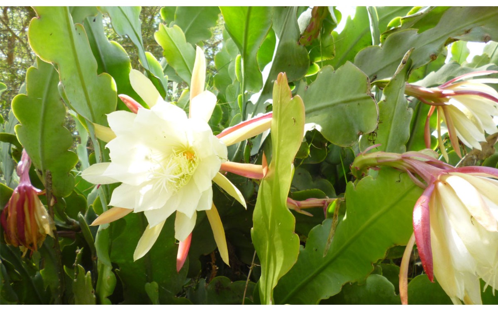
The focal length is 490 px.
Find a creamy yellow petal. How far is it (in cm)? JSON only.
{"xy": [218, 232], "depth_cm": 45.8}
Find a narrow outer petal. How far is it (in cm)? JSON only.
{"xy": [424, 230], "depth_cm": 38.2}
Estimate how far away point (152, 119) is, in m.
0.435
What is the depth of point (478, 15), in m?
0.548
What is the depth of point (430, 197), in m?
0.408
